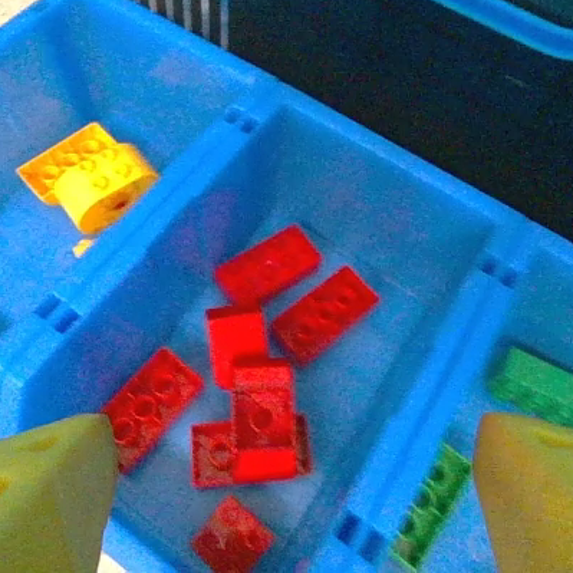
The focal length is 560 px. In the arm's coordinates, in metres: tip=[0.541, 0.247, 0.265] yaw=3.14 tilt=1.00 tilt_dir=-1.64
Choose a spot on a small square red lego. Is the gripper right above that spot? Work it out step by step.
Small square red lego: at (308, 328)
Where the gripper would land: (252, 528)
Error right in the picture ≈ 0.031 m
Error up in the picture ≈ 0.108 m
Picture right, in the arm's axes = (cos(yaw), sin(yaw)) = (cos(3.14), sin(3.14)) = (-1.000, 0.002)
Picture up, in the arm's axes = (-sin(yaw), cos(yaw)) = (-0.002, -1.000)
Move = error right * picture right + error up * picture up = 0.031 * (-1.000, 0.002) + 0.108 * (-0.002, -1.000) = (-0.031, -0.108) m
New position = tip + move = (0.541, 0.247) + (-0.031, -0.108) = (0.510, 0.139) m
Length of the move = sqrt((-0.031)^2 + (-0.108)^2) = 0.112 m
Lined up (within 0.02 m)? 0.112 >= 0.02, so no
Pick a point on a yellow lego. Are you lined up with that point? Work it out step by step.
Yellow lego: at (91, 174)
Where the gripper would land: (252, 528)
Error right in the picture ≈ -0.109 m
Error up in the picture ≈ 0.201 m
Picture right, in the arm's axes = (cos(yaw), sin(yaw)) = (cos(3.14), sin(3.14)) = (-1.000, 0.002)
Picture up, in the arm's axes = (-sin(yaw), cos(yaw)) = (-0.002, -1.000)
Move = error right * picture right + error up * picture up = -0.109 * (-1.000, 0.002) + 0.201 * (-0.002, -1.000) = (0.109, -0.201) m
New position = tip + move = (0.541, 0.247) + (0.109, -0.201) = (0.650, 0.046) m
Length of the move = sqrt(0.109^2 + (-0.201)^2) = 0.229 m
Lined up (within 0.02 m)? 0.229 >= 0.02, so no
